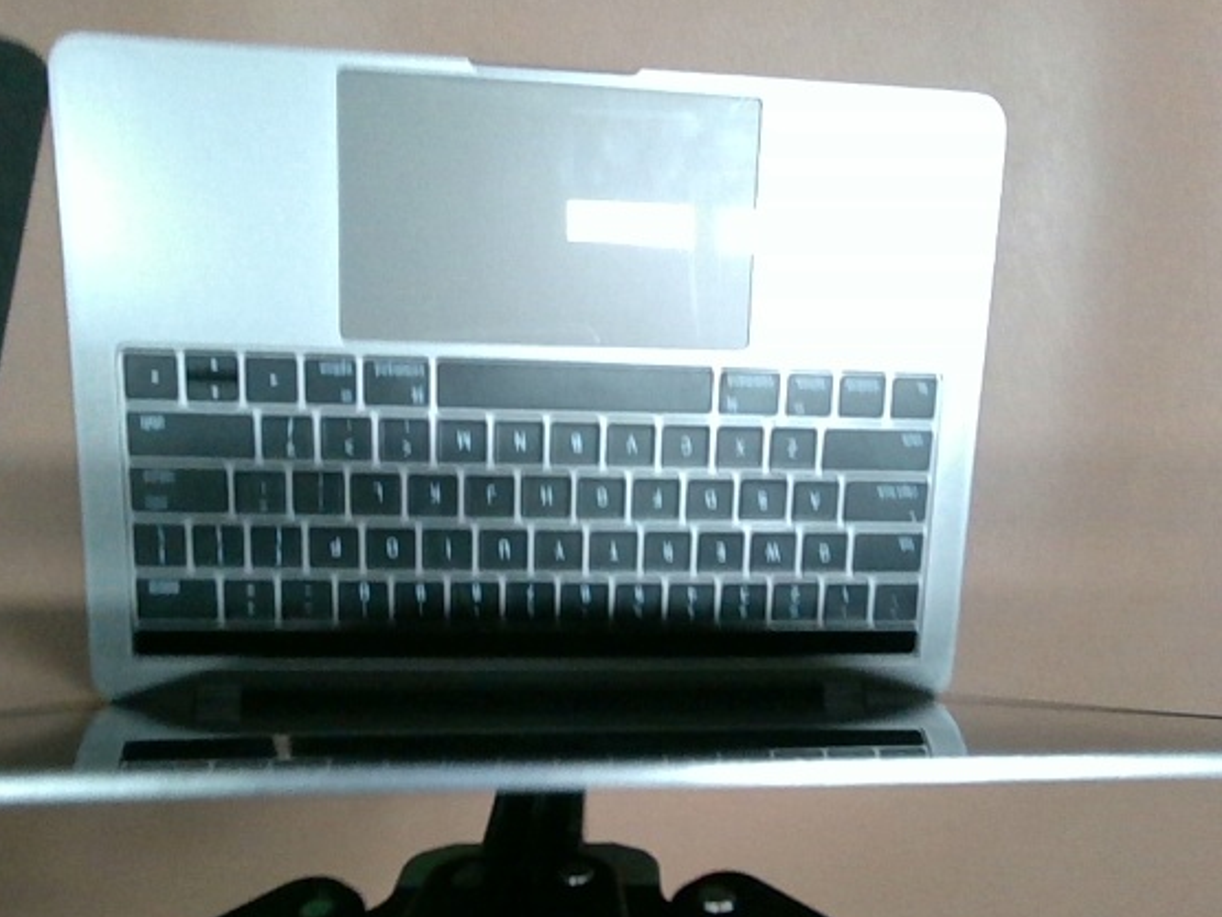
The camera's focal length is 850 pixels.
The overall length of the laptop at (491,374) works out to 11.9 in.
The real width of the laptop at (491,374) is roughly 8.0 in.
